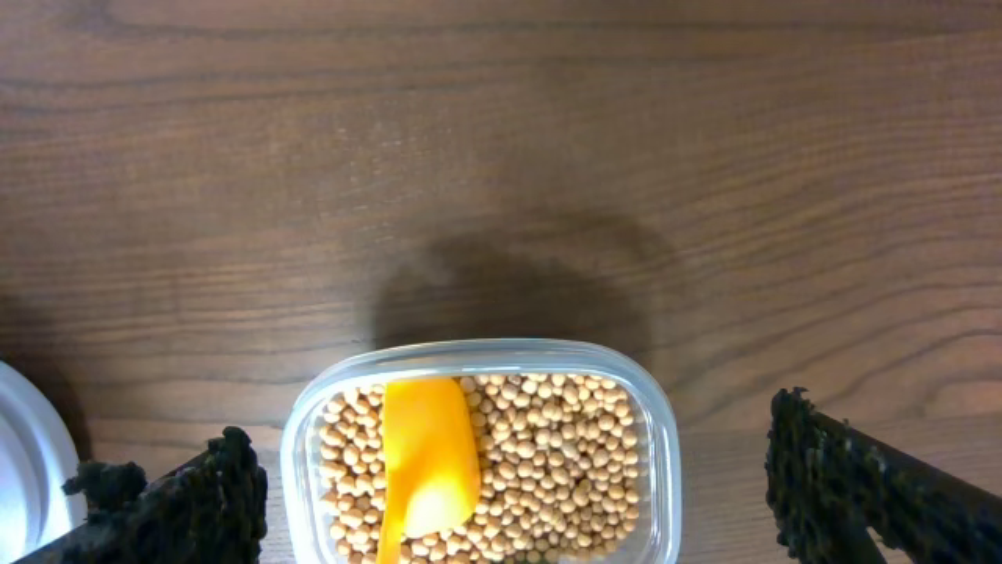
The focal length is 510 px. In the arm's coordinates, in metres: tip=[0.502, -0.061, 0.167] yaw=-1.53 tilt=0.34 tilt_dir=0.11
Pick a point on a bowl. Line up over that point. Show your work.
Bowl: at (450, 359)
Spot straight below the gripper: (504, 344)
Offset right in the picture: about -0.021 m
Offset up in the picture: about -0.005 m
Picture right, in the arm's axes = (cos(yaw), sin(yaw)) = (cos(-1.53), sin(-1.53)) = (0.041, -0.999)
Picture up, in the arm's axes = (-sin(yaw), cos(yaw)) = (0.999, 0.041)
Move = offset right * picture right + offset up * picture up = -0.021 * (0.041, -0.999) + (-0.005) * (0.999, 0.041) = (-0.006, 0.021) m
Target = tip + move = (0.502, -0.061) + (-0.006, 0.021) = (0.496, -0.040) m
Distance to move = sqrt((-0.006)^2 + 0.021^2) = 0.022 m
Lined up before the move (within 0.02 m)? 0.022 >= 0.02, so no
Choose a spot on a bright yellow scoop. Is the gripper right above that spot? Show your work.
Bright yellow scoop: at (429, 447)
Spot straight below the gripper: (504, 344)
Offset right in the picture: about -0.029 m
Offset up in the picture: about -0.038 m
Picture right, in the arm's axes = (cos(yaw), sin(yaw)) = (cos(-1.53), sin(-1.53)) = (0.041, -0.999)
Picture up, in the arm's axes = (-sin(yaw), cos(yaw)) = (0.999, 0.041)
Move = offset right * picture right + offset up * picture up = -0.029 * (0.041, -0.999) + (-0.038) * (0.999, 0.041) = (-0.039, 0.027) m
Target = tip + move = (0.502, -0.061) + (-0.039, 0.027) = (0.463, -0.034) m
Distance to move = sqrt((-0.039)^2 + 0.027^2) = 0.047 m
Lined up (within 0.02 m)? 0.047 >= 0.02, so no
